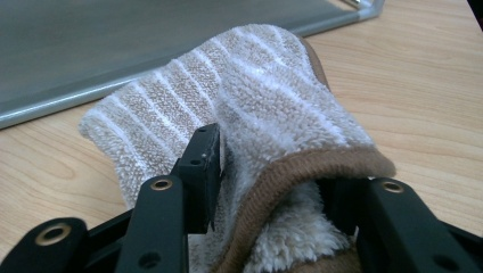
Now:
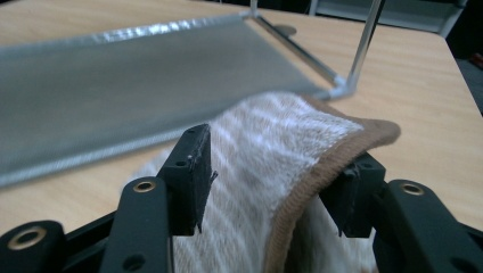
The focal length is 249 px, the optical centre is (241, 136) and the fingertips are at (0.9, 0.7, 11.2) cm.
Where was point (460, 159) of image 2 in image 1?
[471, 103]
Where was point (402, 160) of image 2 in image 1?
[406, 104]
